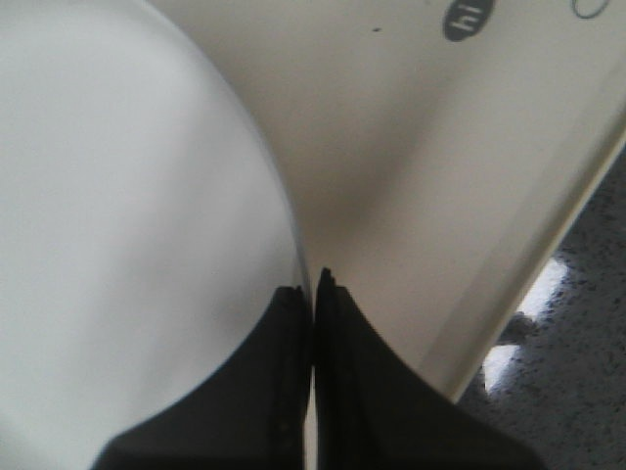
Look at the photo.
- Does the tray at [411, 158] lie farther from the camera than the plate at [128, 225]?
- yes
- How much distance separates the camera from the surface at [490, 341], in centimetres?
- 20.1 cm
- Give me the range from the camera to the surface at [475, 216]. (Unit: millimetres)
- 207 mm
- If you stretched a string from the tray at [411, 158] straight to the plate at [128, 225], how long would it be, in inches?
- 4.8 in
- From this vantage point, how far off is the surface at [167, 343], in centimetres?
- 15.6 cm
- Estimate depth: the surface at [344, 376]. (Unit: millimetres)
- 81 mm
